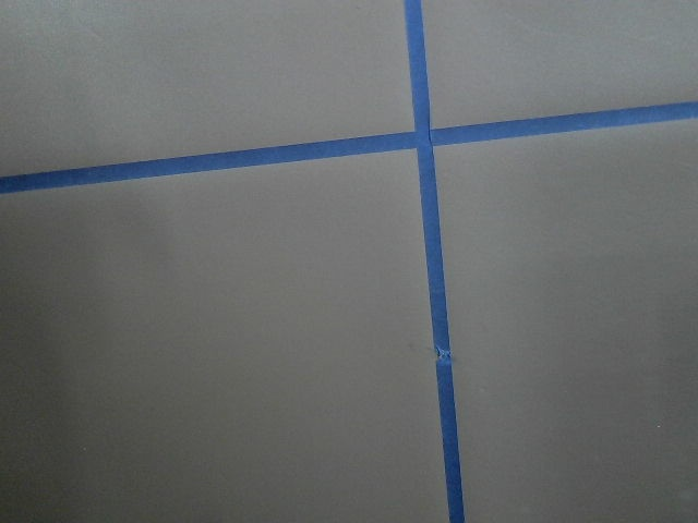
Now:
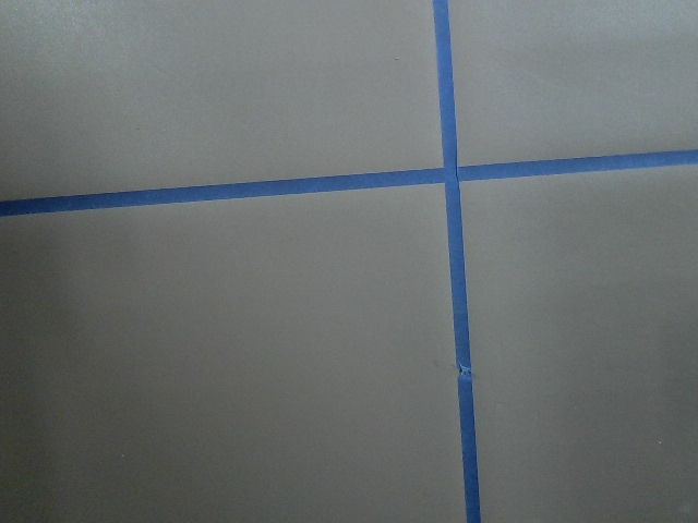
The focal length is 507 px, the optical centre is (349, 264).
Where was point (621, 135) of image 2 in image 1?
[616, 87]
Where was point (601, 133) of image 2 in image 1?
[593, 85]
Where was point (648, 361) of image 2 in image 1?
[646, 339]
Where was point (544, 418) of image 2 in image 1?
[532, 404]
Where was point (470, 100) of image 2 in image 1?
[443, 53]
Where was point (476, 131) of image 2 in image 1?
[450, 88]
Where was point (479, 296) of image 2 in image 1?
[457, 274]
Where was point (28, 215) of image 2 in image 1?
out of view
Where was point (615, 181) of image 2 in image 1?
[609, 140]
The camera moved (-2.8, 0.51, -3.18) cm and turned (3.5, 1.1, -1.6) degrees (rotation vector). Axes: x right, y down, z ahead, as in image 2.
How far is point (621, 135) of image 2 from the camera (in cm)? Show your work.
Match in image 1: (616, 87)
Lens distortion: small
Without the rotation = (616, 87) rotated by (-3.5, -1.1, 1.6) degrees = (603, 130)
Parallax in x = 603 − 621 = -18 px
Pixels from centre = 603 − 349 = 254 px
Depth = (focal length × move right − pixels from centre × move ahead) ÷ parallax = (507 × (-2.8) − 254 × (-3.18)) ÷ (-18) = (-1419.6 − (-807.72)) ÷ (-18) = -611.88 ÷ (-18) = 34.0 cm
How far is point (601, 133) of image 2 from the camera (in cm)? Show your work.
Match in image 1: (593, 85)
Lens distortion: small
Without the rotation = (593, 85) rotated by (-3.5, -1.1, 1.6) degrees = (581, 127)
Parallax in x = 581 − 601 = -20 px
Pixels from centre = 581 − 349 = 232 px
Depth = (focal length × move right − pixels from centre × move ahead) ÷ parallax = (507 × (-2.8) − 232 × (-3.18)) ÷ (-20) = (-1419.6 − (-737.76)) ÷ (-20) = -681.84 ÷ (-20) = 34.1 cm
